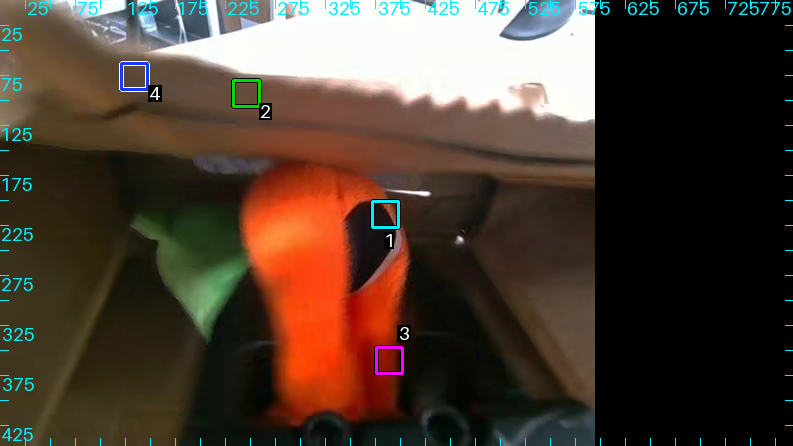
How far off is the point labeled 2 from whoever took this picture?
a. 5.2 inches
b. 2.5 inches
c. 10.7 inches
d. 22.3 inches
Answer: b. 2.5 inches
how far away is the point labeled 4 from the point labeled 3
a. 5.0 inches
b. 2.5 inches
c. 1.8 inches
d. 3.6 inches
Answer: b. 2.5 inches
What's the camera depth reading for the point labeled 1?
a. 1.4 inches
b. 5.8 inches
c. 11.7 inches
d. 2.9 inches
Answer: d. 2.9 inches
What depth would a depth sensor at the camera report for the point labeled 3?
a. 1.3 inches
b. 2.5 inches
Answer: b. 2.5 inches
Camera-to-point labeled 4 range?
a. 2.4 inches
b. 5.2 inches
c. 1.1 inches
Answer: a. 2.4 inches
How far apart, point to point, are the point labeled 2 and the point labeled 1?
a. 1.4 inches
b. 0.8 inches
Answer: a. 1.4 inches
